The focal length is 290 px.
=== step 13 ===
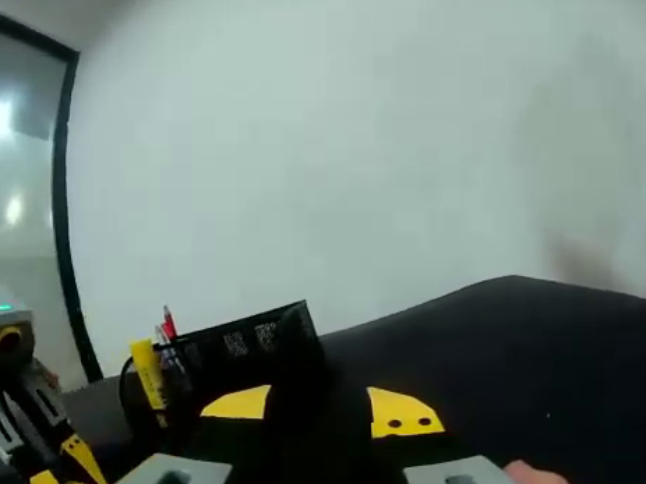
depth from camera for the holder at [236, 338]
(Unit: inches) Approx. 12.7 inches.
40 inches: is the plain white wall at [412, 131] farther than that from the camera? No.
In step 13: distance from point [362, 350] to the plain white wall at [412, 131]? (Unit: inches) Approx. 17.8 inches.
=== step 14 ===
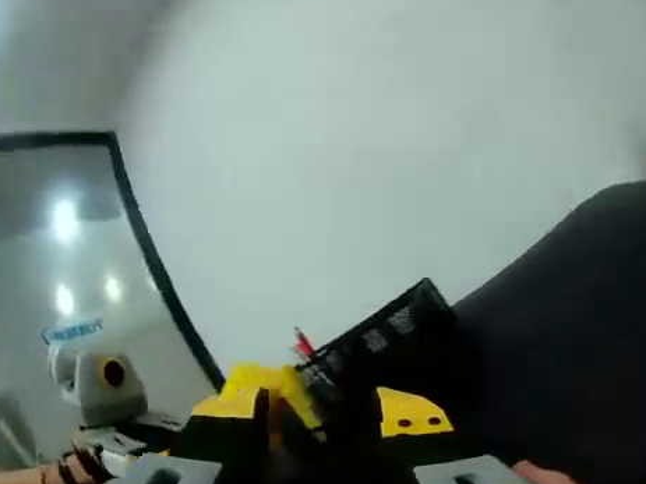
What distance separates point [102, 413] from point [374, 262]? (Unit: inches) Approx. 22.3 inches.
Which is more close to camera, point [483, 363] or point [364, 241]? Point [483, 363].
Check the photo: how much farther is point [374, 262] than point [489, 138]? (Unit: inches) Approx. 6.1 inches.
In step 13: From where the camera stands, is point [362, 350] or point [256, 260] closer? Point [362, 350].
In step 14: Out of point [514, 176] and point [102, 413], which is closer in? Point [102, 413].
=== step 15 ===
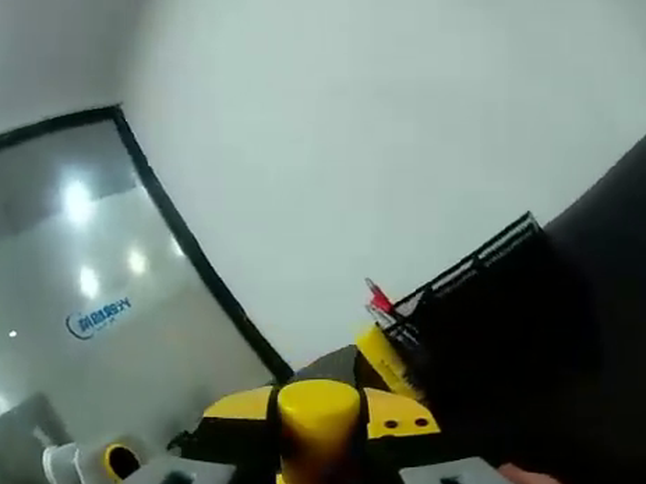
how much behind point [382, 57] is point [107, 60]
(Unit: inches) Approx. 19.1 inches.
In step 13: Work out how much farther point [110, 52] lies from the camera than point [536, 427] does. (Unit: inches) Approx. 28.2 inches.
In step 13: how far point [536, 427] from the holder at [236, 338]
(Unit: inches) Approx. 12.2 inches.
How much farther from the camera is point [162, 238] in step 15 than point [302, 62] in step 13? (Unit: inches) 15.5 inches.
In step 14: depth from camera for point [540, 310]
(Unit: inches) Approx. 9.5 inches.
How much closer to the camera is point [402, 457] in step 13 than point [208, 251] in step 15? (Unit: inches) 38.5 inches.
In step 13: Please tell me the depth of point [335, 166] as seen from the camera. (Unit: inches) Approx. 24.1 inches.
